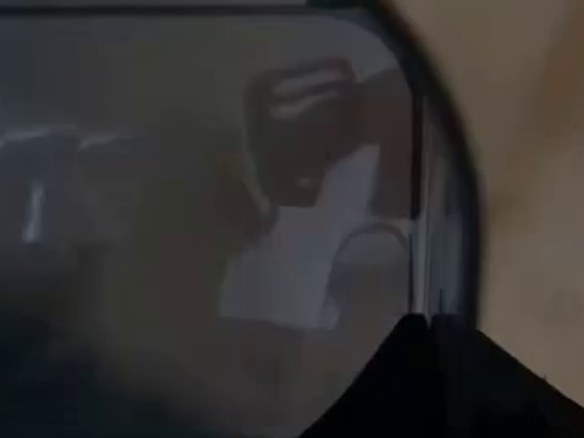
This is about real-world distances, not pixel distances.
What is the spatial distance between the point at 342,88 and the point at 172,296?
0.09 metres

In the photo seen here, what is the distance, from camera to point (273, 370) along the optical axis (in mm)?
202

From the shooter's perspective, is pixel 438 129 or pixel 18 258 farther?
pixel 18 258

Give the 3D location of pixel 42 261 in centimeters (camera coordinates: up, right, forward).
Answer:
(-1.5, -8.4, 20.5)

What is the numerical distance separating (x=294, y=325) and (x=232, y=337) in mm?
23

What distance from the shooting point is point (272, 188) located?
179mm

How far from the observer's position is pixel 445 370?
7.8 cm

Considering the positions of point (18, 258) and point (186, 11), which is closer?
point (186, 11)

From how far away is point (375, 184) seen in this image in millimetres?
169

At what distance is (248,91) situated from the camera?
0.17 meters

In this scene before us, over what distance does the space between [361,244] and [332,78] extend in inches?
2.06

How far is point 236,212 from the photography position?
0.18 metres

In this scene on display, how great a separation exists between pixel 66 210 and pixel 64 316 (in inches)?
1.63

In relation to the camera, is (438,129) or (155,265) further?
(155,265)

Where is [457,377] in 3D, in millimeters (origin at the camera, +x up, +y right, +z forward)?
(-22, 23, 75)

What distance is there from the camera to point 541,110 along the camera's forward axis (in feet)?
0.47

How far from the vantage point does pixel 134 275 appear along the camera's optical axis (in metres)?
0.20

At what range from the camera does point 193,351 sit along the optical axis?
0.677 feet

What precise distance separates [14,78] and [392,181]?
118 mm

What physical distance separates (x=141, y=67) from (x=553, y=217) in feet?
0.42

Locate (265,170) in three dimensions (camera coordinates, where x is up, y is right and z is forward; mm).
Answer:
(15, -7, 177)
